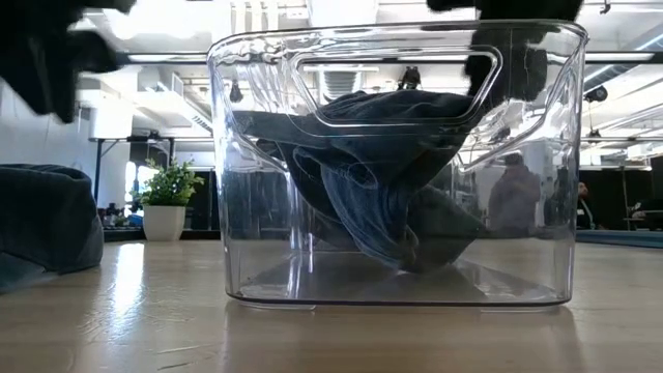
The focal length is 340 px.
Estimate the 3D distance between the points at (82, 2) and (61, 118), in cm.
10.7
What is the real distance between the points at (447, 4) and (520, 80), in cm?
9.4
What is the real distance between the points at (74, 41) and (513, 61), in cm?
37.2
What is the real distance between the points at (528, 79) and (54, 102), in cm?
38.7
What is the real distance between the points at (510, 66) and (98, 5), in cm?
35.6
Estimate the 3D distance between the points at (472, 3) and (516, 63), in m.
0.07
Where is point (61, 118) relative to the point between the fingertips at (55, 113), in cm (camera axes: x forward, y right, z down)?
1.1, -0.3, 0.2
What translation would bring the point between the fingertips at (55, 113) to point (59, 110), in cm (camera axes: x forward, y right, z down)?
1.1, -0.5, -0.5
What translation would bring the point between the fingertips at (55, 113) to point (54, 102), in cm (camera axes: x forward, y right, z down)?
1.1, -1.0, -1.2
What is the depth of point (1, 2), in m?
0.24
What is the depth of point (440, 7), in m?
0.29
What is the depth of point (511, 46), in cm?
19.7
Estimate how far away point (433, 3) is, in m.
0.29
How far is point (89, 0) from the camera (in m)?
0.30
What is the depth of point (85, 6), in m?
0.31
